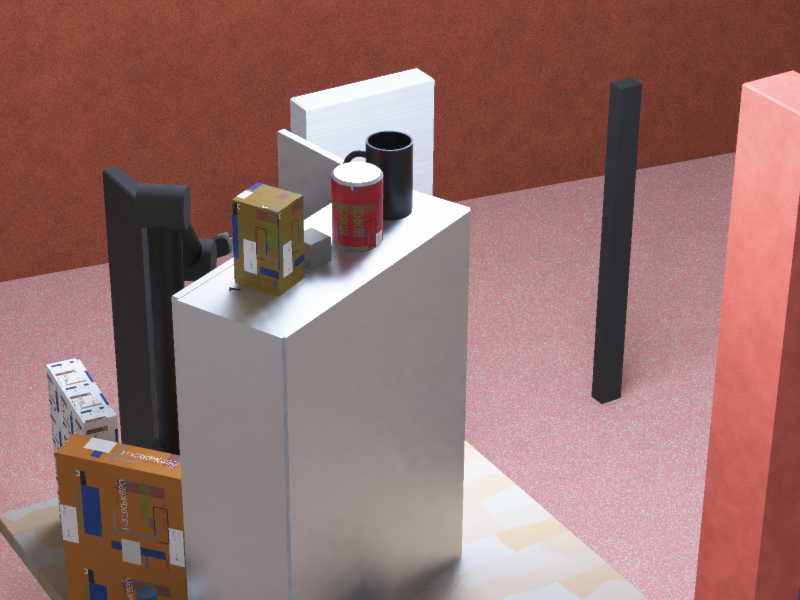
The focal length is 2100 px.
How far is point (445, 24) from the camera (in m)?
6.17
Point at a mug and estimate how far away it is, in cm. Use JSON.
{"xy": [393, 168], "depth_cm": 304.0}
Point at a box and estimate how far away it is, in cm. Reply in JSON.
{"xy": [268, 239], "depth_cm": 284.5}
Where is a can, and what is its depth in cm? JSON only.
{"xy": [357, 206], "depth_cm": 295.5}
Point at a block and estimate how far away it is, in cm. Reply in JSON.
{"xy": [316, 248], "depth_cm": 293.7}
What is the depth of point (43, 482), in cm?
513.0
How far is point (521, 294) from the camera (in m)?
5.96
